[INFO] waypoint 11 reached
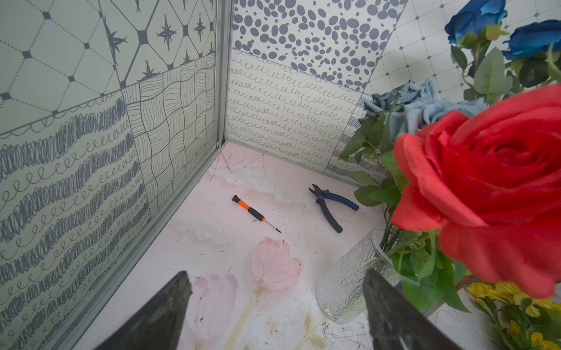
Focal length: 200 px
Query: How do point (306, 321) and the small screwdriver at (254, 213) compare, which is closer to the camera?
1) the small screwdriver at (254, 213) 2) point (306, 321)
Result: 2)
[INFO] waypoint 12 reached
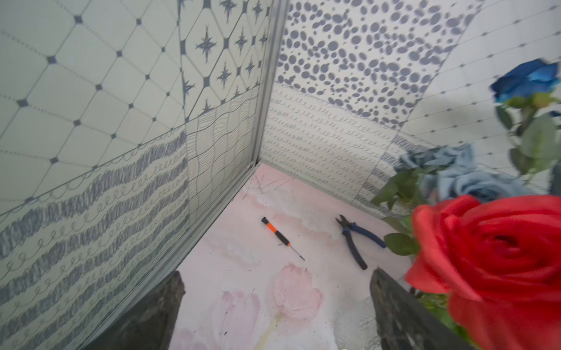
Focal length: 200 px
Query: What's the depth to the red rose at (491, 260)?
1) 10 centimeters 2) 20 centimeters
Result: 1)
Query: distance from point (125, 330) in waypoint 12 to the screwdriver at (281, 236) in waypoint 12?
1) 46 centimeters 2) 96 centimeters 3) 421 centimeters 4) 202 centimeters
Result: 1)
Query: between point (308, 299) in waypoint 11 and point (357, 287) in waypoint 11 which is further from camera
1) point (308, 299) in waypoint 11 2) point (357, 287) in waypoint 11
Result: 1)
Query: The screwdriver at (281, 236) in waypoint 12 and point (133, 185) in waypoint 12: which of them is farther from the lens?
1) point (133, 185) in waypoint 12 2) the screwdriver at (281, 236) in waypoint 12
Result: 2)
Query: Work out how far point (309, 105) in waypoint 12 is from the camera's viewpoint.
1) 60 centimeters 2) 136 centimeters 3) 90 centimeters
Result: 1)
